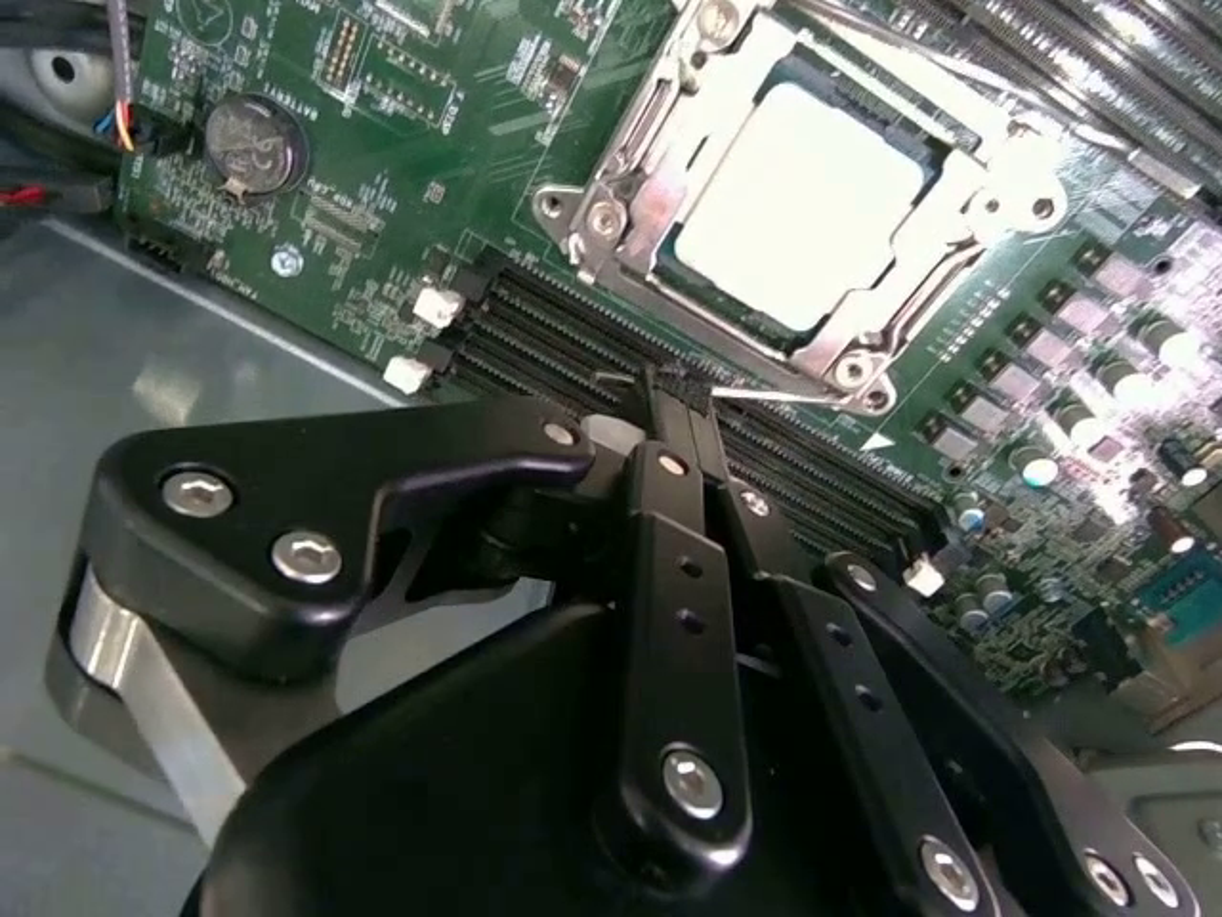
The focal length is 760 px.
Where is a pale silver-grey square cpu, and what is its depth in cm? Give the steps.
Location: (804, 182)
Edge pixels: (740, 301), (864, 124)
Span in the image = sqrt((864 - 740)**2 + (301 - 124)**2) = 216 px
Actual span ~ 4.4 cm
Distance = focal length * actual span / span in the image = 760 * 4.4 / 216 = 15.5 cm
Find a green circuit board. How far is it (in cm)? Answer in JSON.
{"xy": [382, 211], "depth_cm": 18.1}
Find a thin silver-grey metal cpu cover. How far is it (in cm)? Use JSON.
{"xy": [640, 170], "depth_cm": 16.6}
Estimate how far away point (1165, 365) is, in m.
0.180
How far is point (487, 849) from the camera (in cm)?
6.0
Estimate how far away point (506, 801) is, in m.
0.065
